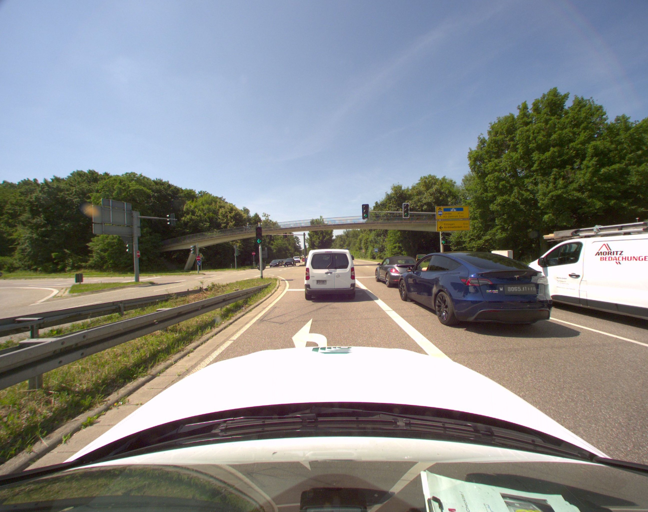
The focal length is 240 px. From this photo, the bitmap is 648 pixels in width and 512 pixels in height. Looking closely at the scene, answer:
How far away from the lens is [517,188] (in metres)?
19.3

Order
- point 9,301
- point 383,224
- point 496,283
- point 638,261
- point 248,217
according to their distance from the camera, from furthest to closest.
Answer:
1. point 248,217
2. point 383,224
3. point 9,301
4. point 638,261
5. point 496,283

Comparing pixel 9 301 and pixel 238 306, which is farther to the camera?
pixel 9 301

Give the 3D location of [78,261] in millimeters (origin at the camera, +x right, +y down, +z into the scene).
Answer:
(-45942, 1226, 44538)

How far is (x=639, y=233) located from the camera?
554 cm

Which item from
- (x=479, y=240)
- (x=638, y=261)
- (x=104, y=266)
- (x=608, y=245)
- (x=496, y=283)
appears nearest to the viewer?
(x=496, y=283)

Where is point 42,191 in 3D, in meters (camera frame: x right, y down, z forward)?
(-52.59, -11.51, 44.64)

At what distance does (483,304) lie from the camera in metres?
4.47

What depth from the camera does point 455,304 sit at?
4.87 meters

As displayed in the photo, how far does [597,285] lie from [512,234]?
19772 mm

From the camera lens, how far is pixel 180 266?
48.4 metres

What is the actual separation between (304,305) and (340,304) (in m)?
1.12

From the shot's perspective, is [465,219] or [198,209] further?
[198,209]

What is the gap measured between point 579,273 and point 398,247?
40.9m

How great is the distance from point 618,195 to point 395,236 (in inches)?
1206

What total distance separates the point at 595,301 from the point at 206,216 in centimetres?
6236

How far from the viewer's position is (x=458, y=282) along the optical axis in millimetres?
4824

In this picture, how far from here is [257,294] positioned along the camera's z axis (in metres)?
9.18

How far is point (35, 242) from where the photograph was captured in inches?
1710

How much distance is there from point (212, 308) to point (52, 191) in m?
62.7

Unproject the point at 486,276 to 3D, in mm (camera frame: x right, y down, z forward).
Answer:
(2959, 398, 4539)

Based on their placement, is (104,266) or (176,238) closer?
(104,266)

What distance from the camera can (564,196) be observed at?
1700cm
